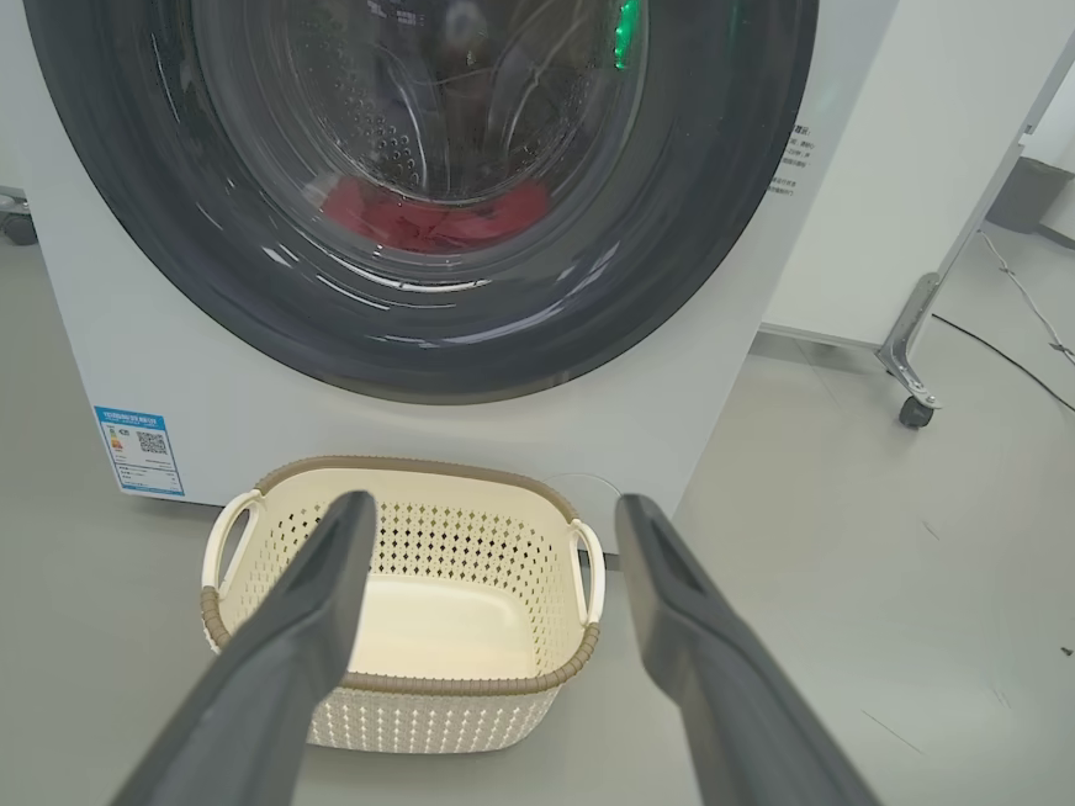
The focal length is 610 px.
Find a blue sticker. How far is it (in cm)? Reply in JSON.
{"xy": [136, 436], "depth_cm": 58.4}
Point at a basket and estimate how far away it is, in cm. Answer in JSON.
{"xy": [475, 642], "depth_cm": 60.2}
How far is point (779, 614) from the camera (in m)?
0.70
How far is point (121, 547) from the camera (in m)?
0.61
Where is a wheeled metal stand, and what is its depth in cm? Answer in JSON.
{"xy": [919, 406], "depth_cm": 109.5}
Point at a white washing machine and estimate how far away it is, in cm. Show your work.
Pixel: (421, 215)
Edges: (47, 262), (783, 262)
Span in pixels = 783 - 47 = 736 px
Actual span ≈ 58.6 cm
Depth = focal length * actual span / span in pixels = 610 * 58.6 / 736 = 48.6 cm
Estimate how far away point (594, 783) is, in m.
0.51
